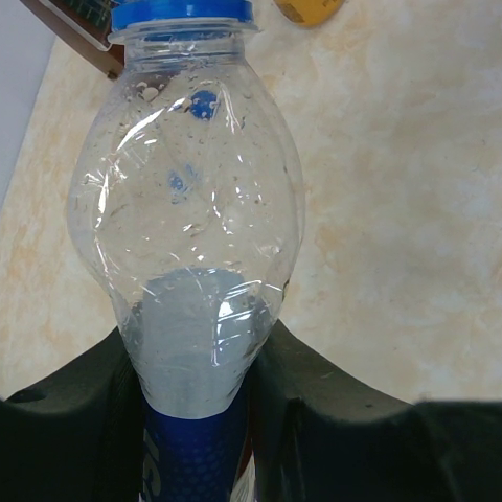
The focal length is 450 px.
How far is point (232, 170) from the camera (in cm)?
9.0
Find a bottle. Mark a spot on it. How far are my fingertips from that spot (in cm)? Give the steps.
Where the fingertips would meet: at (200, 310), depth ≈ 14.9 cm
Bottle: at (185, 199), depth ≈ 8.8 cm
Ahead = object depth - fingertip depth = 8.8 - 14.9 = -6.1 cm
Right of the fingertips ≈ -0.3 cm
Down from the fingertips ≈ -2.9 cm
Distance = sqrt(ahead^2 + right^2 + down^2) = sqrt((-6.1)^2 + (-0.3)^2 + (-2.9)^2) = 6.8 cm
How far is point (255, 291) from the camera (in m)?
0.09
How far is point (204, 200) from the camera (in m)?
0.09
